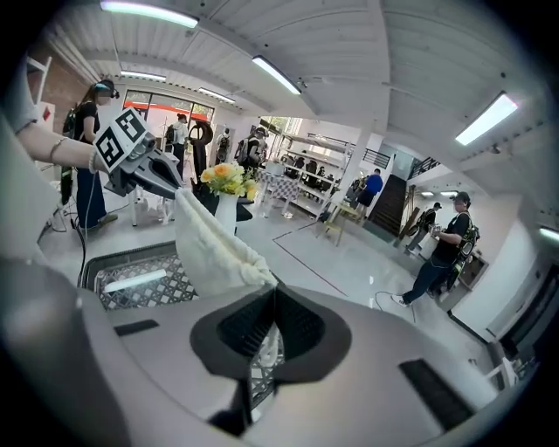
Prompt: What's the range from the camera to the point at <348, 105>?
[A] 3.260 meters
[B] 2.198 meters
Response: [B] 2.198 meters

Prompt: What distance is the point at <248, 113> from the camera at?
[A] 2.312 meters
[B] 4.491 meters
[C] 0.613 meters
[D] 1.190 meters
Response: [B] 4.491 meters

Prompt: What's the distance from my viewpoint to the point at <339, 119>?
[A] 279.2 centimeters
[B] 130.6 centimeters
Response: [A] 279.2 centimeters

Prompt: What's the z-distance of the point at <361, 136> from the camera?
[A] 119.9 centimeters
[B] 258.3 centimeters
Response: [B] 258.3 centimeters

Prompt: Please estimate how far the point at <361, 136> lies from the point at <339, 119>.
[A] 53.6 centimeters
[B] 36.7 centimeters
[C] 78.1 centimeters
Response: [C] 78.1 centimeters

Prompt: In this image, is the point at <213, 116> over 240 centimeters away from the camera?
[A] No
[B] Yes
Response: [B] Yes

